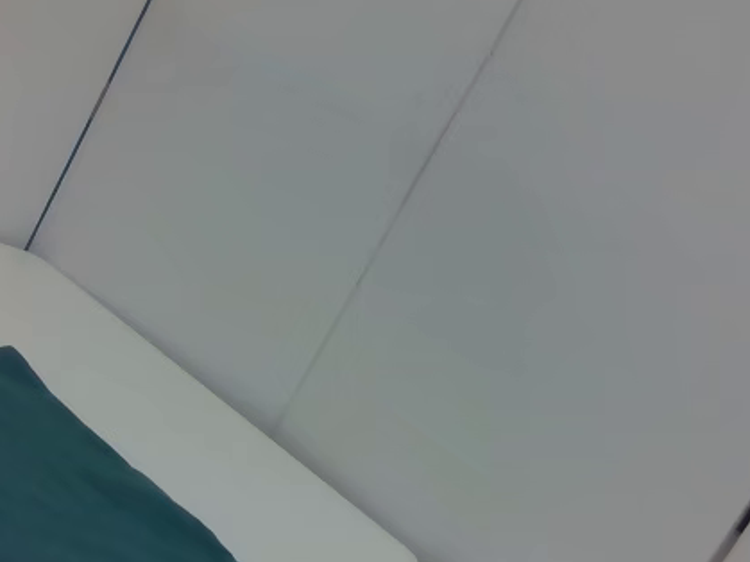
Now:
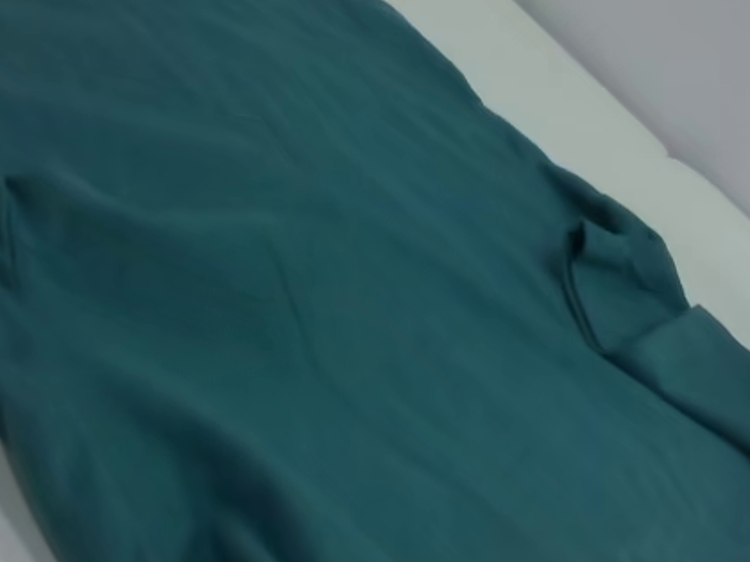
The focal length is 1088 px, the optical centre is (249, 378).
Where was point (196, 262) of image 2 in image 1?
out of view
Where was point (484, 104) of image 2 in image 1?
[235, 559]
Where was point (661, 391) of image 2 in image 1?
out of view
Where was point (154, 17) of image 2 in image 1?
out of view
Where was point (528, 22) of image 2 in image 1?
[275, 449]
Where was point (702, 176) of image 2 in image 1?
out of view
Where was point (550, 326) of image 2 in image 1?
out of view
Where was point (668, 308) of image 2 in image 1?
out of view
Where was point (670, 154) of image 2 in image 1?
out of view
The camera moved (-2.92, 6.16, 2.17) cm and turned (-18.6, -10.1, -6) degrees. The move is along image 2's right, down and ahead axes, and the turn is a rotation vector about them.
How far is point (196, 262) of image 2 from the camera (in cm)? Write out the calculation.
Match in image 1: out of view, so can't triangulate
Depth ≈ 36.2 cm
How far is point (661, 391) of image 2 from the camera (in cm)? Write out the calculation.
Match in image 1: out of view, so can't triangulate
Depth ≈ 48.8 cm
